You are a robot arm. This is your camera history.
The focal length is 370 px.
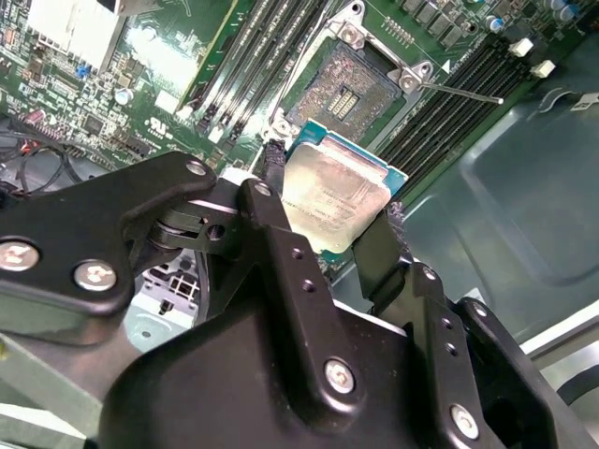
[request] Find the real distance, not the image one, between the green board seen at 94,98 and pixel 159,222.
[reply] 0.20 m.
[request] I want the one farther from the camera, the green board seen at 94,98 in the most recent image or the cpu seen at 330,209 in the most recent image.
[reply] The green board.
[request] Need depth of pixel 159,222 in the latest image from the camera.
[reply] 0.10 m.
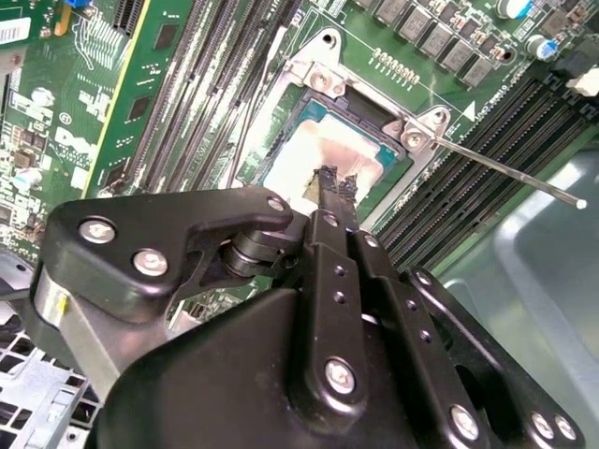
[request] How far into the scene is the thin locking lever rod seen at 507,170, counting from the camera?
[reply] 0.12 m.
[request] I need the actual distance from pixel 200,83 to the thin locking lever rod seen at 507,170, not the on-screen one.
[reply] 0.12 m.
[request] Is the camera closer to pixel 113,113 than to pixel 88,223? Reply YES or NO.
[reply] NO.
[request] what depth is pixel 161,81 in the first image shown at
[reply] 0.24 m.
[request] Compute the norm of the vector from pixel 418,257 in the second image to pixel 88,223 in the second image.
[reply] 0.16 m.
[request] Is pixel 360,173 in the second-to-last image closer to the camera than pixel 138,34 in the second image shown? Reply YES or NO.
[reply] NO.
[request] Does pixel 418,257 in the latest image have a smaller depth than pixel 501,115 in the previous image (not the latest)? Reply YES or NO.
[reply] YES.
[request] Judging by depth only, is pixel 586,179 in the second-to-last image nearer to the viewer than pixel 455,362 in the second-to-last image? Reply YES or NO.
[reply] NO.
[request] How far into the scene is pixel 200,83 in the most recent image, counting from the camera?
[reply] 0.15 m.
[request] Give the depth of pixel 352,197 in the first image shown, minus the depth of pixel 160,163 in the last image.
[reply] -0.03 m.
